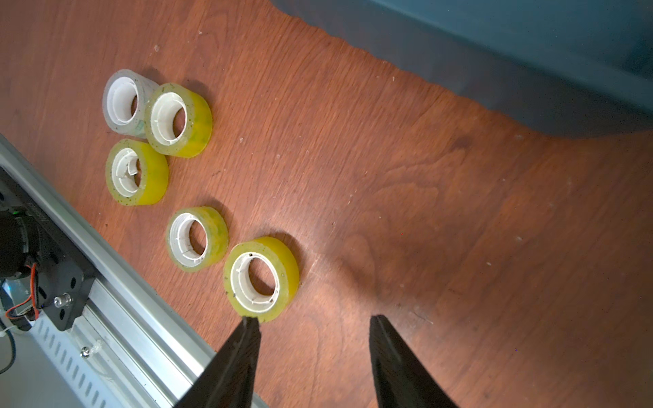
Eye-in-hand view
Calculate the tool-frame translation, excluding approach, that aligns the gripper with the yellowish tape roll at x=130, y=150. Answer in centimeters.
Move 14.9 cm left and 4.1 cm up.
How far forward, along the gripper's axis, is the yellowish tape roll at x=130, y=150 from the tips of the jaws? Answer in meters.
It's 0.113 m.
